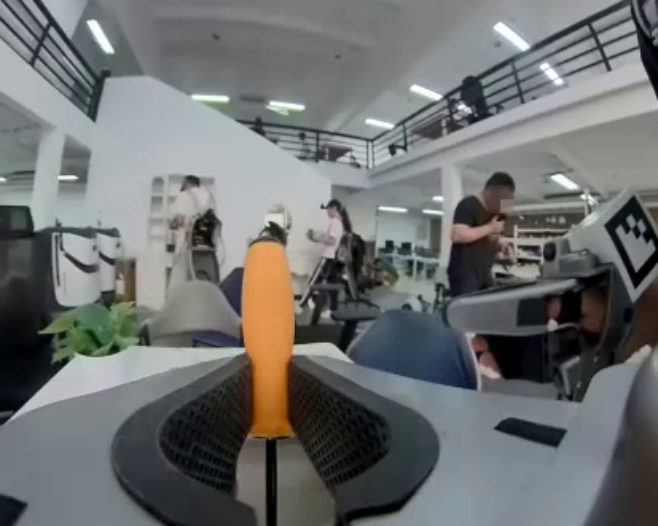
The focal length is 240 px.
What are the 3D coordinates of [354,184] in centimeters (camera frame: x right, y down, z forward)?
(65.5, -187.0, 567.6)

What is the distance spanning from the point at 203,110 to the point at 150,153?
1.052 metres

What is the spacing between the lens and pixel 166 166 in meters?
2.680

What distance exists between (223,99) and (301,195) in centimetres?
484.6

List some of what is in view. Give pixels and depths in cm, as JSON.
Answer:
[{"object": "orange handle", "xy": [265, 330], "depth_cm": 10.4}]

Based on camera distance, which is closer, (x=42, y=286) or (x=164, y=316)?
(x=164, y=316)

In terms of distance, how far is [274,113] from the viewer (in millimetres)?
6311

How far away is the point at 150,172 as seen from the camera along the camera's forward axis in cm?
259.0

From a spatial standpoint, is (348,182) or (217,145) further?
(348,182)

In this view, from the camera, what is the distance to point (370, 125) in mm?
7261

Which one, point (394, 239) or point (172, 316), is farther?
point (394, 239)

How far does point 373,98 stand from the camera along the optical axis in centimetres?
588.5

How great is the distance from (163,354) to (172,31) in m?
6.423

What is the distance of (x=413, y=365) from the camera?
0.809 metres

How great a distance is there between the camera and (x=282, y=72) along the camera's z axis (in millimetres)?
5010

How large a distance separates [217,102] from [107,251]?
5.668 meters

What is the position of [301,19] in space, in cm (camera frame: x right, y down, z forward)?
(-21.9, -489.9, 350.6)

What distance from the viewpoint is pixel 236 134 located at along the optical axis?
310.4 centimetres
